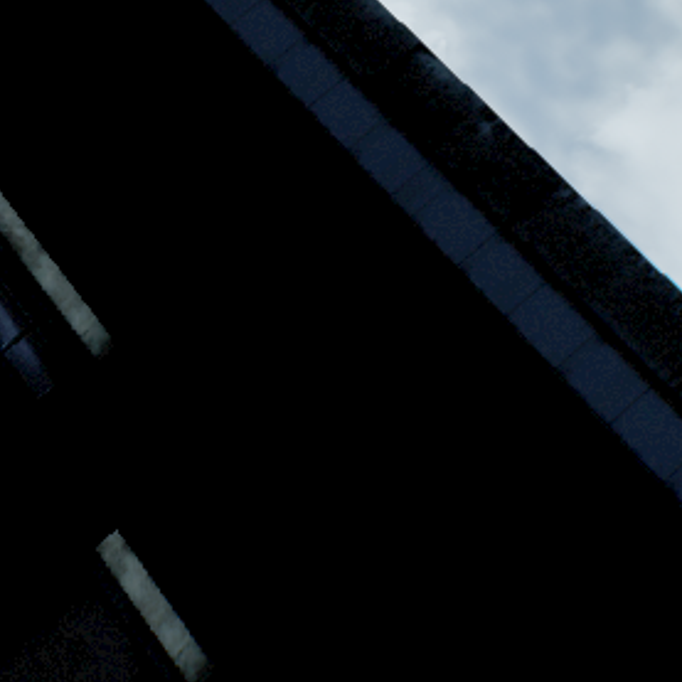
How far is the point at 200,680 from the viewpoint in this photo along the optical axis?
656 cm

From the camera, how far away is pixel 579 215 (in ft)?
23.5

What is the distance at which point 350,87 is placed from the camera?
5699mm

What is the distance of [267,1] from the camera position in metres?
5.70

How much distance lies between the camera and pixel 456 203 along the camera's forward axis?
224 inches

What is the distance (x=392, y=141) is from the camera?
569 centimetres

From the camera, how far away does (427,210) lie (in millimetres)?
5665

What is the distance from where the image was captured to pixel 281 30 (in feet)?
18.7

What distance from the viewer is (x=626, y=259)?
23.4 ft
